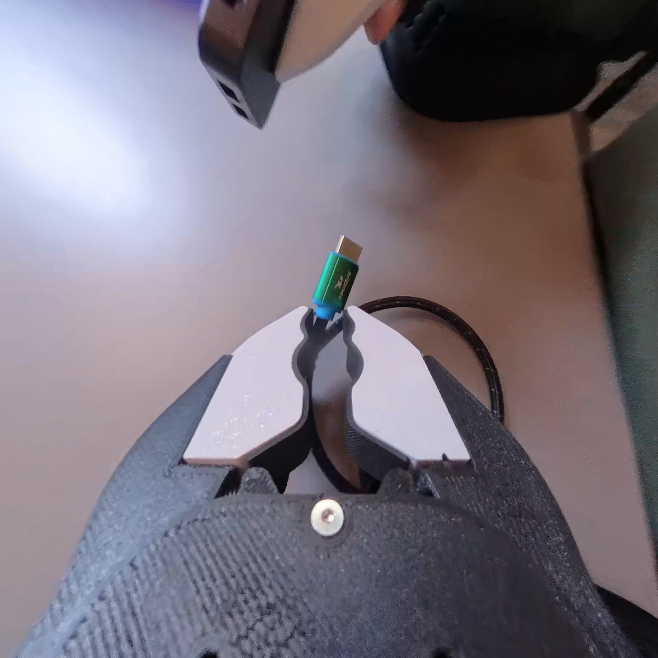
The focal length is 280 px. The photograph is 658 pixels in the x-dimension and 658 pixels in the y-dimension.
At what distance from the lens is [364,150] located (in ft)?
0.676

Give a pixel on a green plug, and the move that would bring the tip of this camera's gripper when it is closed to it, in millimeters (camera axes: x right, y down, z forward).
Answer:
[334, 281], offset (3, -13, -14)

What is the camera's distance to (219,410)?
0.075 meters

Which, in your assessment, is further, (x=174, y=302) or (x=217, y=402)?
(x=174, y=302)

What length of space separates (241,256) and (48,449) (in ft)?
0.485

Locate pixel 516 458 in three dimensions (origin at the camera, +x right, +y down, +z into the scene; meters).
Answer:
(0.044, 0.030, 0.064)

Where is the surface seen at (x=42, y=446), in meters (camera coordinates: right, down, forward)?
(-0.152, 0.062, 0.146)

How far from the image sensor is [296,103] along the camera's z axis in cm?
20.7

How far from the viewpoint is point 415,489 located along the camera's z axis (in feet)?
0.208

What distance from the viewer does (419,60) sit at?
0.204 metres

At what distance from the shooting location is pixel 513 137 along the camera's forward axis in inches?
8.86

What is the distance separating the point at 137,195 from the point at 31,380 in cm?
12.4

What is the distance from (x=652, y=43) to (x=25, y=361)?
0.527 m

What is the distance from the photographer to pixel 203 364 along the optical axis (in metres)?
0.163

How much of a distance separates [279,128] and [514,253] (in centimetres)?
19.5

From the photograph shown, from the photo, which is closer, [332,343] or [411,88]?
[332,343]

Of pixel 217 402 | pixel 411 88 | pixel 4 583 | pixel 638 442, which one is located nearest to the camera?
pixel 217 402

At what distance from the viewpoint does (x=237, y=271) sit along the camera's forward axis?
17.7cm

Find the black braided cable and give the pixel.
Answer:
[480,348]
